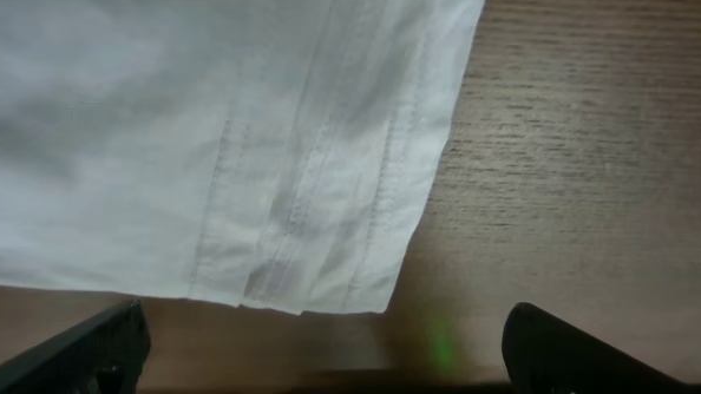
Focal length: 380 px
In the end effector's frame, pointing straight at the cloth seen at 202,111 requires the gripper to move up.
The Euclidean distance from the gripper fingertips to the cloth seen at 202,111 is 7.2 centimeters.
